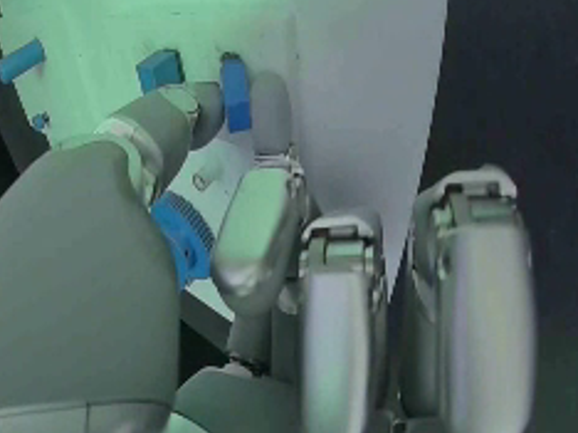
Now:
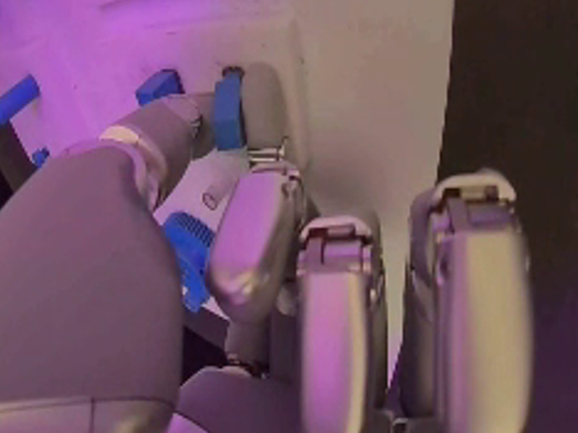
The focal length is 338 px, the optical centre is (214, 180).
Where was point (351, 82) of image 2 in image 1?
[343, 83]
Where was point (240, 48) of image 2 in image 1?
[240, 36]
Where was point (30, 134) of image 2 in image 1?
[32, 98]
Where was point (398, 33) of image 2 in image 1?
[391, 41]
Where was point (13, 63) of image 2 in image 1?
[21, 25]
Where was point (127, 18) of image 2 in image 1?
out of view
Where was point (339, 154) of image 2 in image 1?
[327, 152]
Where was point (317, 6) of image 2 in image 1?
[315, 5]
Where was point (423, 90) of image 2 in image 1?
[411, 99]
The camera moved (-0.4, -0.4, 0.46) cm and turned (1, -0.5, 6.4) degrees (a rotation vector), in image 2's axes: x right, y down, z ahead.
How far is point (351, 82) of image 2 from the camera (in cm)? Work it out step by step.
Same point in image 1: (343, 83)
Lens distortion: too large to triangulate
Depth by eye ≈ 11.5 cm
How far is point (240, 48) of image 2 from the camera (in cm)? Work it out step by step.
Same point in image 1: (240, 36)
Lens distortion: too large to triangulate
Depth by eye ≈ 13.1 cm
